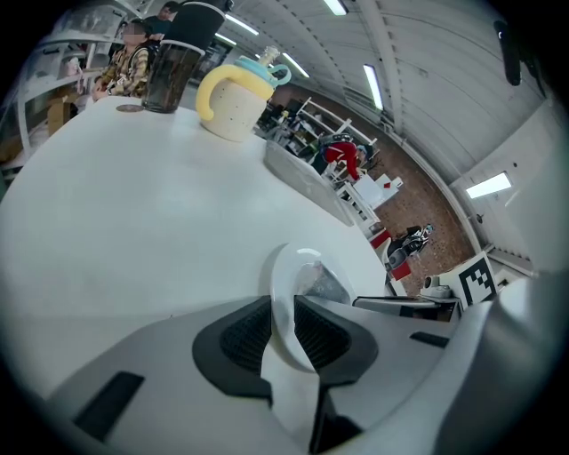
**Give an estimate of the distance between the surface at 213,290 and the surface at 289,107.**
It comes to 627.6cm.

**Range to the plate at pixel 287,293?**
About 11.7cm.

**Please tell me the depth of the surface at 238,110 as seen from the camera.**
Approximately 20.0cm.

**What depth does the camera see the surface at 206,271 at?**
I'd estimate 9.5cm.

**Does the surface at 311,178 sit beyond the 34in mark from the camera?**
Nope

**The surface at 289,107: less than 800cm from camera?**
Yep

